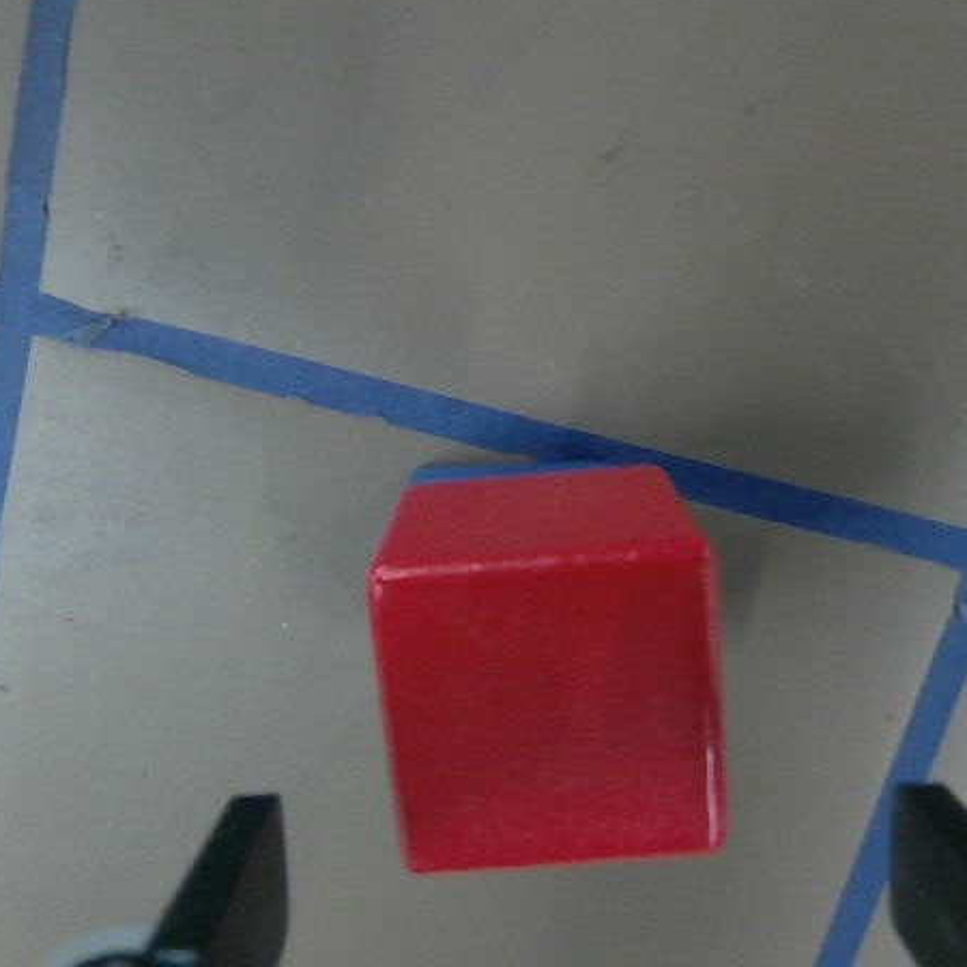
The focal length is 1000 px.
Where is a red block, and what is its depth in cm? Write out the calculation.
Location: (542, 602)
Endpoints: (381, 680), (717, 655)
Apparent span = √((717 - 381)² + (680 - 655)²) = 337 px
Real span ≈ 4.9 cm
Distance = focal length × real span / apparent span = 1000 × 4.9 / 337 = 14.5 cm
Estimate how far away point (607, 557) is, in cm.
14.1
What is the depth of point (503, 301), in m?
0.227
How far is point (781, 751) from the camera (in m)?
0.250
